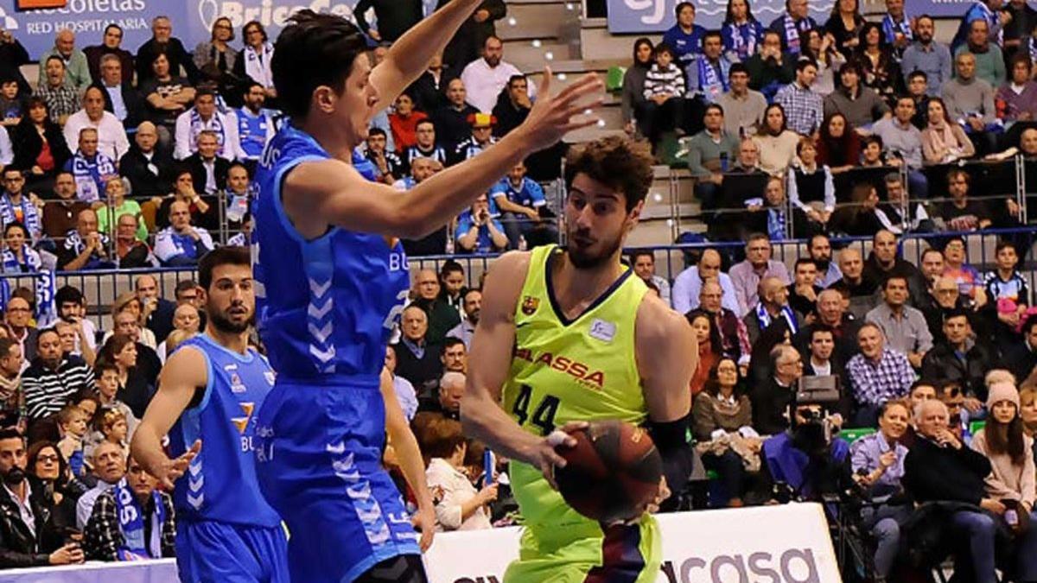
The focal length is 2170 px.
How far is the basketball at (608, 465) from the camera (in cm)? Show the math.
Opposite edges: (553, 471), (663, 471)
Physical size ≈ 30.8 cm
Size in pixels = 663 - 553 = 110 px
Depth = focal length · physical size / size in pixels = 2170 · 30.8 / 110 = 607.6 cm
